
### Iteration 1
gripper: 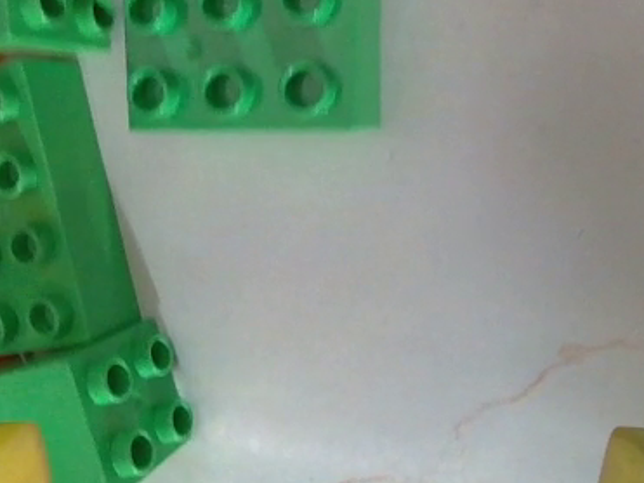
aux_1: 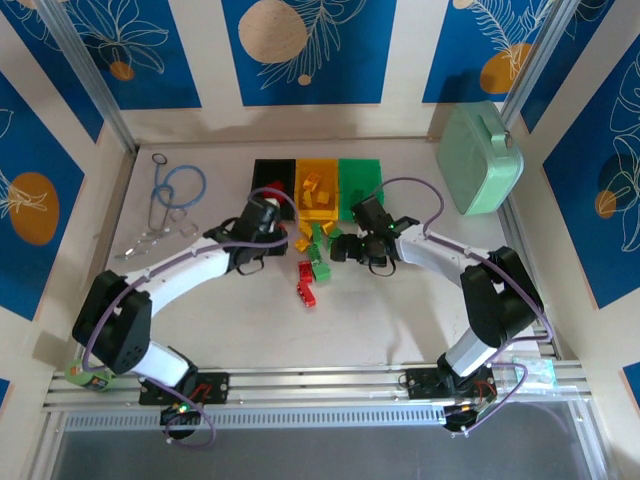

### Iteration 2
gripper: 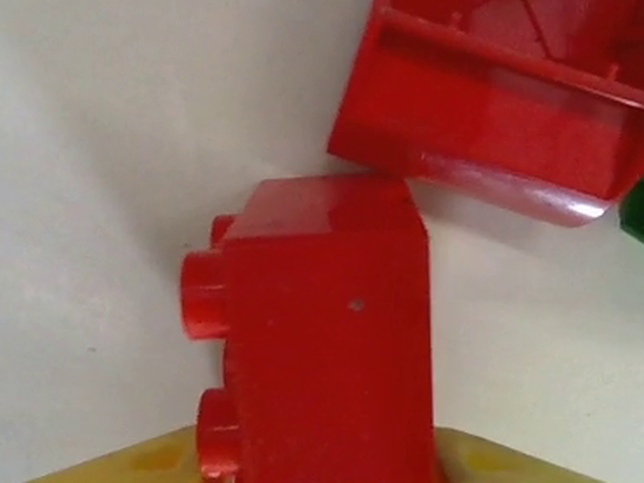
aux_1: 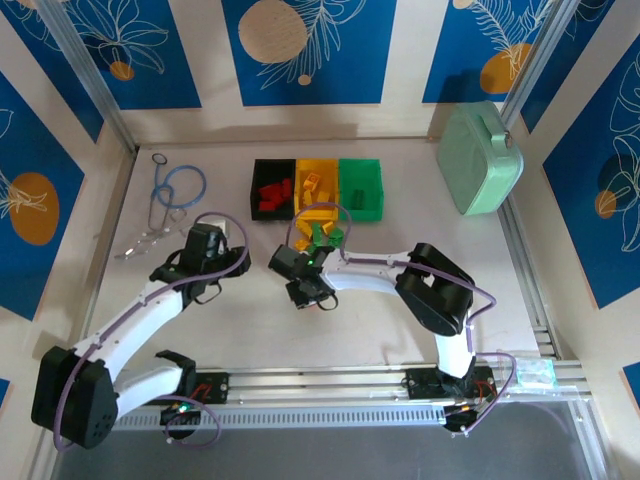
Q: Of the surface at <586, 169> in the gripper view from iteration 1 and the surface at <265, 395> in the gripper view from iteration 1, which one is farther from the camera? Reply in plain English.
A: The surface at <265, 395> in the gripper view from iteration 1 is the more distant one.
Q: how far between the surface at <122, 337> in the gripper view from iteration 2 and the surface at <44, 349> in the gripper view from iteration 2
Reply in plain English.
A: It's about 0.5 inches.
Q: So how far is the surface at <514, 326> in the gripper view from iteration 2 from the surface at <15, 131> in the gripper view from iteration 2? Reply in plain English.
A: About 2.9 inches apart.
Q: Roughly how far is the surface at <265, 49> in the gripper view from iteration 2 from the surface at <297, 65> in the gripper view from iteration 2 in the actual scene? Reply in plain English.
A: approx 0.2 inches
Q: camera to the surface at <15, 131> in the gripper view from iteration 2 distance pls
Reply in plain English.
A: Roughly 3.6 inches.
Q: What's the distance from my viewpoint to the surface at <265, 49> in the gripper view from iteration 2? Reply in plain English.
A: 3.5 inches.
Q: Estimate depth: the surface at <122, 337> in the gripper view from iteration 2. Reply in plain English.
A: Maybe 3.9 inches.
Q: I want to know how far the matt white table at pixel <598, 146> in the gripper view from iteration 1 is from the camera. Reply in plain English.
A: 5.0 inches, roughly.
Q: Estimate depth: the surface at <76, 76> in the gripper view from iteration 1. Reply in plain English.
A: I'd say 6.2 inches.
